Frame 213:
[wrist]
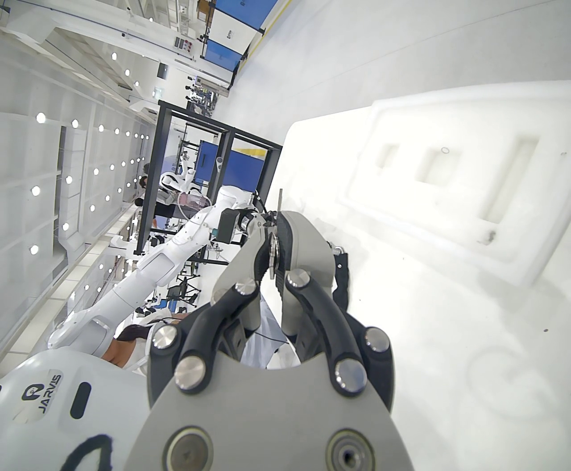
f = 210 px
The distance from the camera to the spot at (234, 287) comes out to 84 mm.
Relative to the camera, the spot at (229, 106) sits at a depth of 5169 mm.
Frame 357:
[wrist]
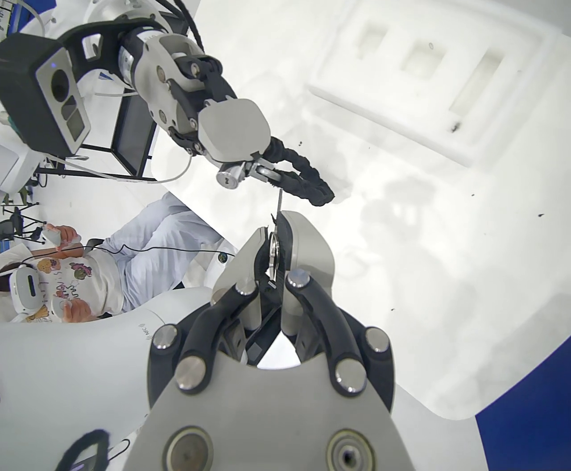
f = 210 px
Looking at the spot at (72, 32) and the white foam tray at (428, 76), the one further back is the white foam tray at (428, 76).
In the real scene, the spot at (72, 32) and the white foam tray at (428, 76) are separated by 420 mm, point to point.
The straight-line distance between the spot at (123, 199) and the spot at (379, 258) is 2100 mm.
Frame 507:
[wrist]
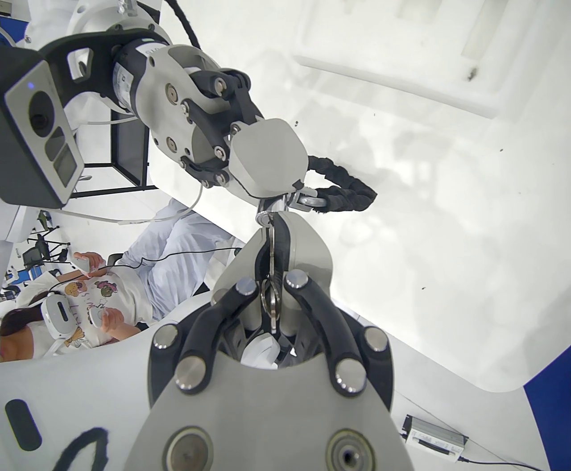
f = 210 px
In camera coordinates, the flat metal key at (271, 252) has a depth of 113 mm.
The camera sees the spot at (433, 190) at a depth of 313 mm.
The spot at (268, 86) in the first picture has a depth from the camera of 2983 mm.
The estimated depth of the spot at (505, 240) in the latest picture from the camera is 279 mm.
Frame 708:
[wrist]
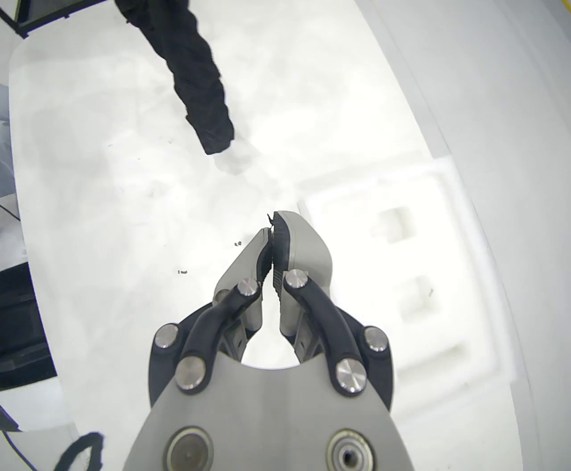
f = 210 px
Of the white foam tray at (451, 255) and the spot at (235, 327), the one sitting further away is the white foam tray at (451, 255).
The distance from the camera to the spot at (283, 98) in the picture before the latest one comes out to 397 mm.
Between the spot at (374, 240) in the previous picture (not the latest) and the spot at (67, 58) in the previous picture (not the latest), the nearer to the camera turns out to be the spot at (67, 58) in the previous picture (not the latest).
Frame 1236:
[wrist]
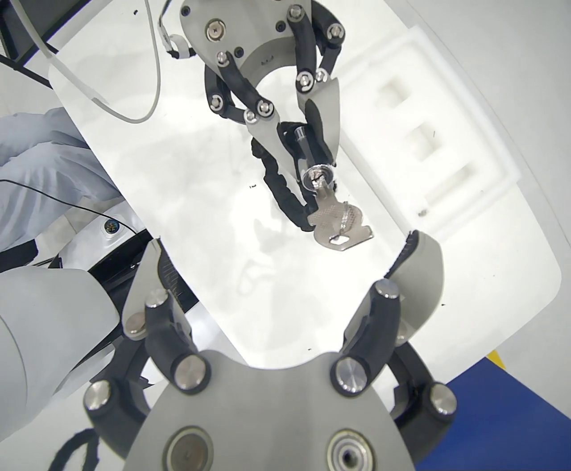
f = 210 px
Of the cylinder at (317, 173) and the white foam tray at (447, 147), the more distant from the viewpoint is the white foam tray.
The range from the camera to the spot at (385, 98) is 334 mm.
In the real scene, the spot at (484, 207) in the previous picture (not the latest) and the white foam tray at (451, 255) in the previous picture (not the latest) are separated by 250 mm, point to point.
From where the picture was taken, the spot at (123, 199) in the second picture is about 1796 mm away.
